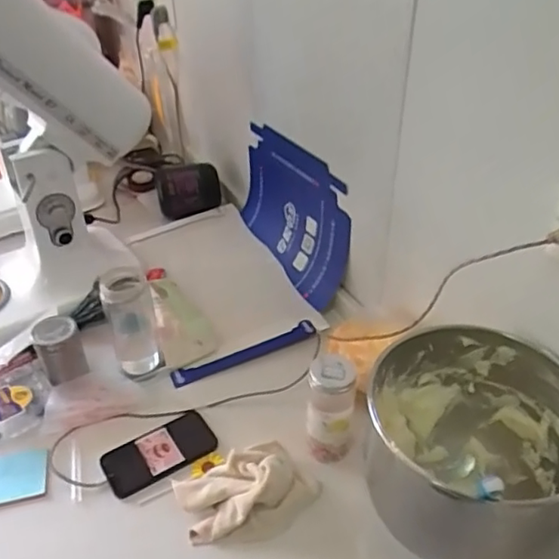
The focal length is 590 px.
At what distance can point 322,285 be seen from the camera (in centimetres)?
103.5

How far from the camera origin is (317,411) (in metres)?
0.741

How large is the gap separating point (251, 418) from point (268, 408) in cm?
3.0

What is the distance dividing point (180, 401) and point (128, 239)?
0.443 m

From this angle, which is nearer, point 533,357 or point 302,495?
point 533,357

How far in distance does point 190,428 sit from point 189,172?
59.8 centimetres

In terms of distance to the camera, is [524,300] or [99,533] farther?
[99,533]

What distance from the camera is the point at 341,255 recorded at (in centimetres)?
99.6

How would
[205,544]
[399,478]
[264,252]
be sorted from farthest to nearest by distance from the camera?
[264,252], [205,544], [399,478]

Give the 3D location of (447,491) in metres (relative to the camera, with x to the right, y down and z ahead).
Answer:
(0.157, 0.197, 0.550)

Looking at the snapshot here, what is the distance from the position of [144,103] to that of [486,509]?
79.5 cm

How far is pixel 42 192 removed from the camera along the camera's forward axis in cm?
95.2

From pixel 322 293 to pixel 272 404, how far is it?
0.245 meters

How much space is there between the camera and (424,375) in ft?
2.394

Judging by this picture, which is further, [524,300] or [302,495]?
[302,495]

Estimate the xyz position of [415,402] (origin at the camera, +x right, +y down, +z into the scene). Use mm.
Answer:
(173, 156, 750)

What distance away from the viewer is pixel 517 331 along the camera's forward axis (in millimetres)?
643

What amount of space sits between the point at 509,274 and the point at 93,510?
1.877 feet

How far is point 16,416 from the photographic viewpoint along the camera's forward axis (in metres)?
0.818

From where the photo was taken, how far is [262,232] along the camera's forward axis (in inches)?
47.46

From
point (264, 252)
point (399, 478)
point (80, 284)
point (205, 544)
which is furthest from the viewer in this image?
point (264, 252)

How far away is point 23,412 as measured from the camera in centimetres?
82.2

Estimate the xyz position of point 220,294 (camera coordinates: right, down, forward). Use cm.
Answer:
(-11.2, 2.9, 111.6)
